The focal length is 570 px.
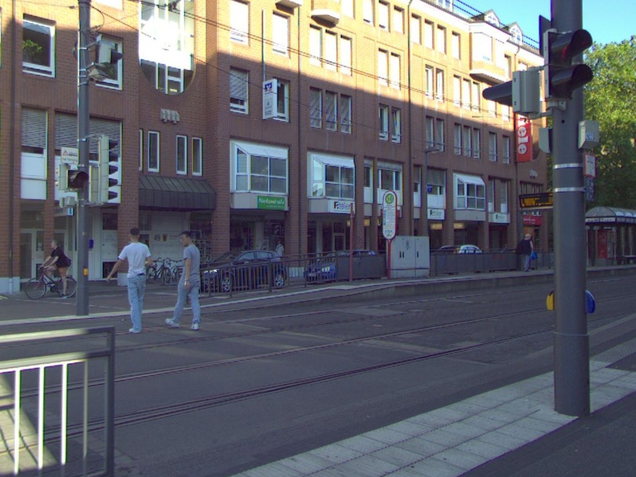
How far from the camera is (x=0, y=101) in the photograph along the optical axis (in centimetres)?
1887

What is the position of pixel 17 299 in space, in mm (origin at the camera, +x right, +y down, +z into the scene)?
(-8876, 1751, 15922)

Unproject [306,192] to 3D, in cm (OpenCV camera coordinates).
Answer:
(-66, -238, 3075)

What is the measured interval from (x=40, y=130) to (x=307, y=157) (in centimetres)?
1436

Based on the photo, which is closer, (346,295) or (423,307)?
(423,307)

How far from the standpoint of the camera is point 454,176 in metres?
41.4

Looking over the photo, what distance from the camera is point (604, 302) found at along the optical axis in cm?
1494

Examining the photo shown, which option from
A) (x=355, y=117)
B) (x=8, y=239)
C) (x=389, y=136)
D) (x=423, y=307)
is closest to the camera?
(x=423, y=307)

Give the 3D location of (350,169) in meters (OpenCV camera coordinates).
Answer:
(1.75, -3.72, 32.56)

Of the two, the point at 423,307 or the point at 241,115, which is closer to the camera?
the point at 423,307

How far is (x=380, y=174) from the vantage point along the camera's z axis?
38523 mm

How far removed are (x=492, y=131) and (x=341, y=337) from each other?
40.1 meters

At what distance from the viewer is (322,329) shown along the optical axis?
9923 mm

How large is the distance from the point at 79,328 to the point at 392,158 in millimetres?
29248

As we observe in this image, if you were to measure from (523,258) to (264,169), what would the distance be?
473 inches

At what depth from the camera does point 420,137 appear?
38465mm

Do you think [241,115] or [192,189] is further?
[241,115]

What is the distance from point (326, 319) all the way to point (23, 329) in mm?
5531

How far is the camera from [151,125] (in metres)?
24.7

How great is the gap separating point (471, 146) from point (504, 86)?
40.0 metres

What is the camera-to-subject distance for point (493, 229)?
53547 mm

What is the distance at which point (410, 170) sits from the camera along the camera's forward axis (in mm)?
38208

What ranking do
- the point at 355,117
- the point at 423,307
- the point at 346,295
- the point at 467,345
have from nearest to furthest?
the point at 467,345 < the point at 423,307 < the point at 346,295 < the point at 355,117
